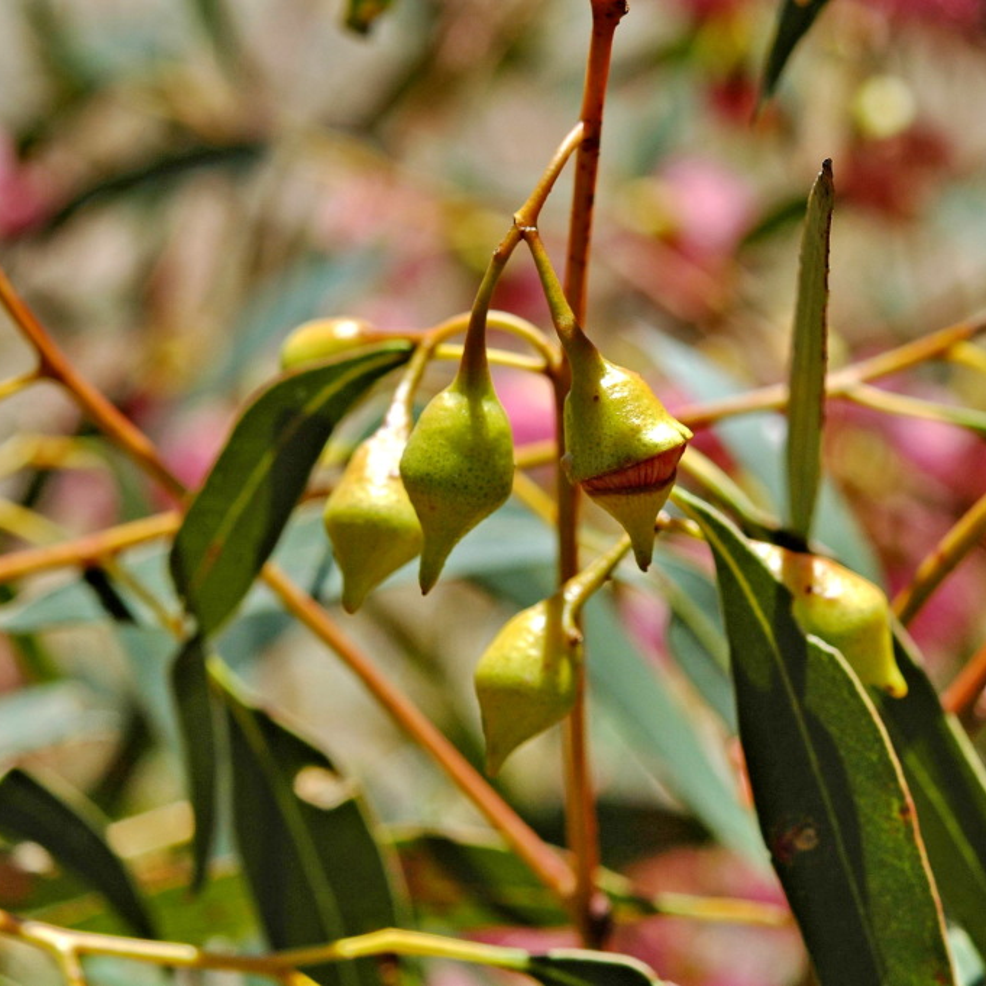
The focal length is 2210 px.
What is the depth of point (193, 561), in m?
0.284
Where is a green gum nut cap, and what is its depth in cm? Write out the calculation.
Position in the image: (618, 443)
Endpoints: (584, 336), (652, 559)
Span in the image = √((652 - 584)² + (559 - 336)²) = 233 px
Actual span ≈ 2.2 cm
Distance from the camera = focal length × actual span / span in the image = 2210 × 2.2 / 233 = 20.9 cm
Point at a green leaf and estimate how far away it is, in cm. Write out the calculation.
Position in the image: (810, 359)
Endpoints: (801, 537), (826, 161)
Span in the image = √((826 - 801)² + (537 - 161)²) = 377 px
Actual span ≈ 4.3 cm
Distance from the camera = focal length × actual span / span in the image = 2210 × 4.3 / 377 = 25.2 cm
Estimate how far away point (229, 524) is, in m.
0.282
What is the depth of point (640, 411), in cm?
21.1
